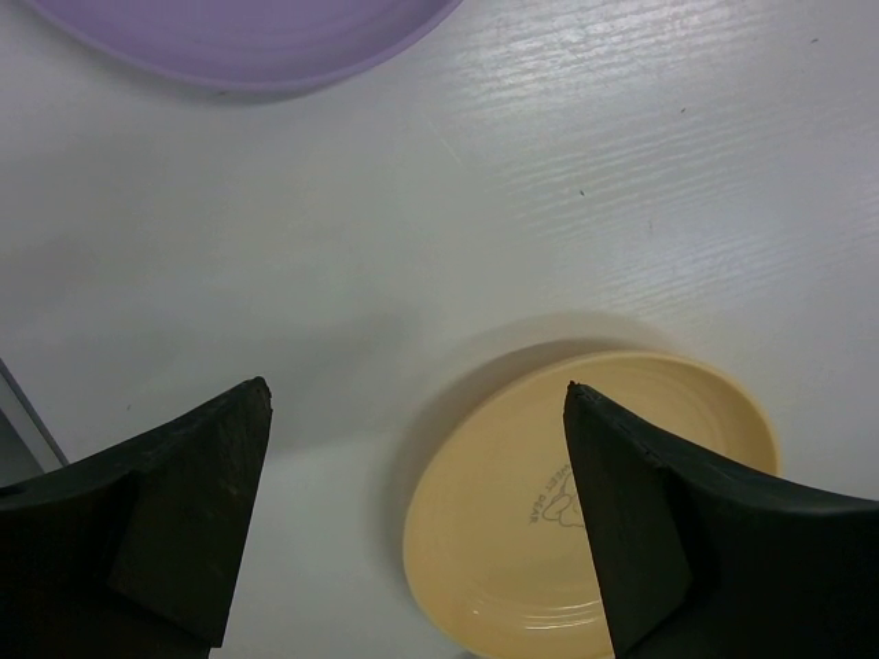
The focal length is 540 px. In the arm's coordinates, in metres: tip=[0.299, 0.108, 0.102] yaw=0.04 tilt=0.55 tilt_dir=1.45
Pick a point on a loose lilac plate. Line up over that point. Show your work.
Loose lilac plate: at (235, 33)
Going straight down, the gripper lands at: (407, 304)
Gap right in the image: about -0.058 m
Gap up in the image: about 0.104 m
Image right, in the arm's axes = (cos(yaw), sin(yaw)) = (cos(0.04), sin(0.04)) = (0.999, 0.040)
Image up, in the arm's axes = (-sin(yaw), cos(yaw)) = (-0.040, 0.999)
Move = gap right * image right + gap up * image up = -0.058 * (0.999, 0.040) + 0.104 * (-0.040, 0.999) = (-0.062, 0.102) m
Target = tip + move = (0.299, 0.108) + (-0.062, 0.102) = (0.237, 0.210) m
Length of the move = sqrt((-0.062)^2 + 0.102^2) = 0.119 m
Lined up before the move (within 0.02 m)? 0.119 >= 0.02, so no
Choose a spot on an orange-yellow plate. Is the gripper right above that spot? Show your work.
Orange-yellow plate: at (529, 515)
Going straight down, the gripper lands at: (407, 304)
Gap right in the image: about 0.062 m
Gap up in the image: about -0.124 m
Image right, in the arm's axes = (cos(yaw), sin(yaw)) = (cos(0.04), sin(0.04)) = (0.999, 0.040)
Image up, in the arm's axes = (-sin(yaw), cos(yaw)) = (-0.040, 0.999)
Move = gap right * image right + gap up * image up = 0.062 * (0.999, 0.040) + (-0.124) * (-0.040, 0.999) = (0.067, -0.121) m
Target = tip + move = (0.299, 0.108) + (0.067, -0.121) = (0.366, -0.013) m
Length of the move = sqrt(0.067^2 + (-0.121)^2) = 0.138 m
Lined up (within 0.02 m)? 0.138 >= 0.02, so no
